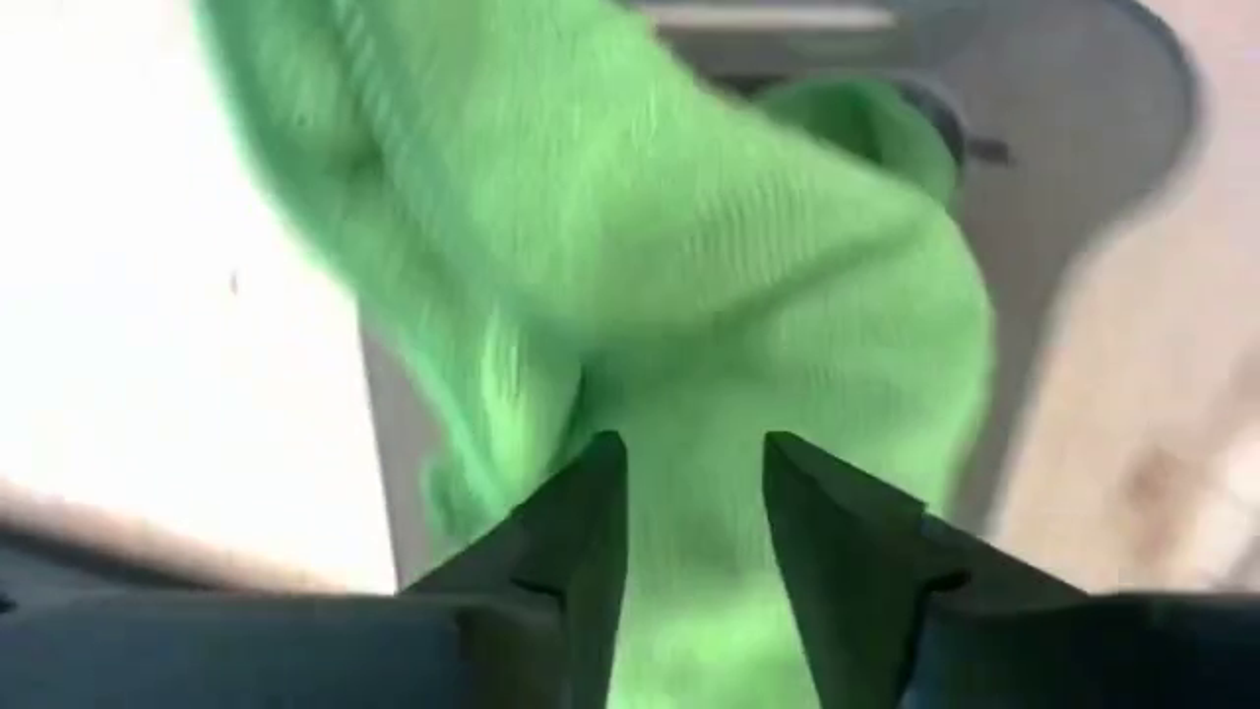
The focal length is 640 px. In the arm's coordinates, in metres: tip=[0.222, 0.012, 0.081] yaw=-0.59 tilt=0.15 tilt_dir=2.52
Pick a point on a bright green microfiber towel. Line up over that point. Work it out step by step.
Bright green microfiber towel: pixel (676, 276)
Where the gripper would land: (702, 412)
Gap right in the picture ≈ -0.005 m
Gap up in the picture ≈ 0.028 m
Picture right, in the arm's axes = (cos(yaw), sin(yaw)) = (cos(-0.59), sin(-0.59)) = (0.831, -0.556)
Picture up, in the arm's axes = (-sin(yaw), cos(yaw)) = (0.556, 0.831)
Move = gap right × picture right + gap up × picture up = -0.005 × (0.831, -0.556) + 0.028 × (0.556, 0.831) = (0.011, 0.026) m
New position = tip + move = (0.222, 0.012) + (0.011, 0.026) = (0.233, 0.038) m
Length of the move = √(0.011² + 0.026²) = 0.028 m
Lined up before the move (within 0.02 m)? 0.028 ≥ 0.02, so no
